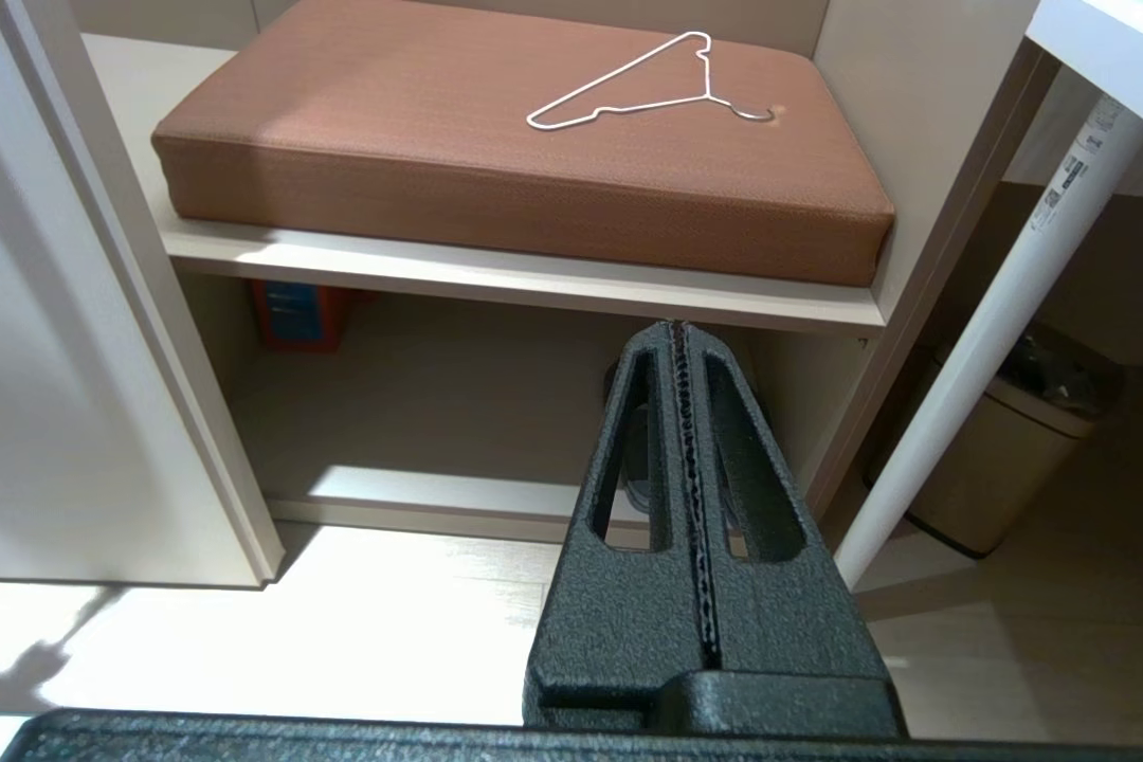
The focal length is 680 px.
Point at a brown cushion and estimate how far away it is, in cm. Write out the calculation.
Position in the image: (354, 133)
Endpoints: (186, 97), (869, 167)
Apparent span = √((869 - 186)² + (167 - 97)²) = 687 px
Real span ≈ 66.0 cm
Depth = focal length · real span / apparent span = 680 · 66.0 / 687 = 65.3 cm
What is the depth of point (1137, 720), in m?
0.812
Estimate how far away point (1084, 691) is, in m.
0.832
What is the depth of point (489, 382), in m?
1.021
